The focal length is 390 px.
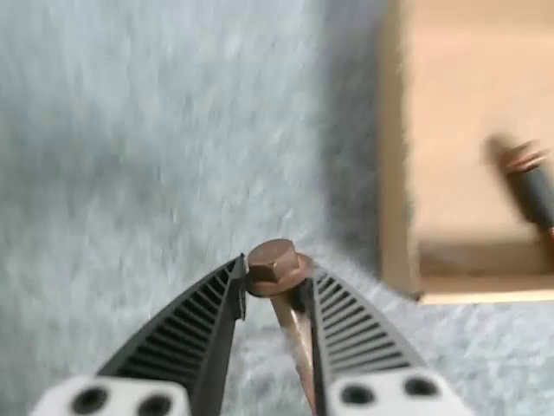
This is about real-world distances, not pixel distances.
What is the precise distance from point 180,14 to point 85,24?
51mm

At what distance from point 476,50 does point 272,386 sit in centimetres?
21.4

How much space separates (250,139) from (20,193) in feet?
0.41

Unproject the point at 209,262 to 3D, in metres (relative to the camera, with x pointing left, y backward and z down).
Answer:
(0.037, -0.212, 0.030)

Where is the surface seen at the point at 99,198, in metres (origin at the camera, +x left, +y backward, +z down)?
(0.096, -0.210, -0.005)

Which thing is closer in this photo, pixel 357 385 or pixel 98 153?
pixel 357 385

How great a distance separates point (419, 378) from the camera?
0.08 metres

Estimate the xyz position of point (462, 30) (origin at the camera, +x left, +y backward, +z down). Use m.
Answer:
(-0.101, -0.212, -0.096)

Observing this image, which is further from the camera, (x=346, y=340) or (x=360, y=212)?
(x=360, y=212)

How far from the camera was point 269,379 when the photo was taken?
0.21 m

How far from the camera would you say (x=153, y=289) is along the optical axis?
21.1cm

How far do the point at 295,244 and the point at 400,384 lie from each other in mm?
140

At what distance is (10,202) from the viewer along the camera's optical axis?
0.685ft

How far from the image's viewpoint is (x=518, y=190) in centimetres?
21.6

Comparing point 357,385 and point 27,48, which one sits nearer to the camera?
point 357,385

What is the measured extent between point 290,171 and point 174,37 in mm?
94

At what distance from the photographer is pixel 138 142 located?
211mm

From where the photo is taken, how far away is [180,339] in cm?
9.0

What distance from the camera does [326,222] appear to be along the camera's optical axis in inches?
8.43

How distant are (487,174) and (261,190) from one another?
0.12 meters

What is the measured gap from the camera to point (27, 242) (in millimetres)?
209
